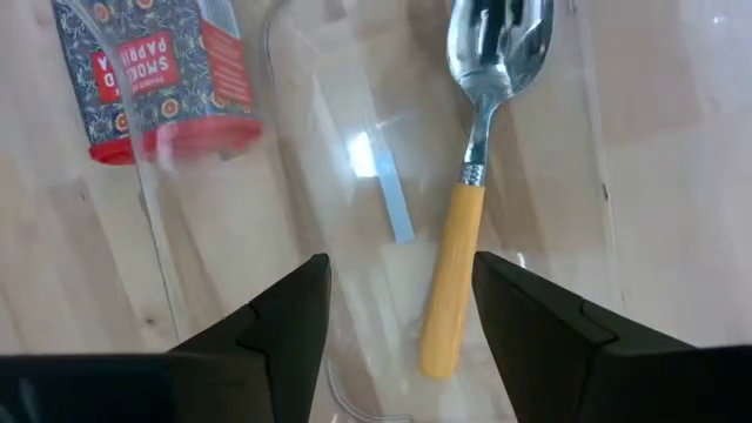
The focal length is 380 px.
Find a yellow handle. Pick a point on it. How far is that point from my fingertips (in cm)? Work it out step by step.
Where the fingertips would meet: pixel (410, 274), depth: about 10.9 cm
Yellow handle: pixel (442, 321), depth: about 18.0 cm
Forward = object depth - fingertip depth = 18.0 - 10.9 = 7.1 cm
Right of the fingertips: about 2.2 cm
Down from the fingertips: about 3.4 cm
Total distance = sqrt(forward^2 + right^2 + down^2) = sqrt(7.1^2 + 2.2^2 + 3.4^2) = 8.2 cm
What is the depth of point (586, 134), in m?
0.17
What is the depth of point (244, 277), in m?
0.21
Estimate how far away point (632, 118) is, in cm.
16.1
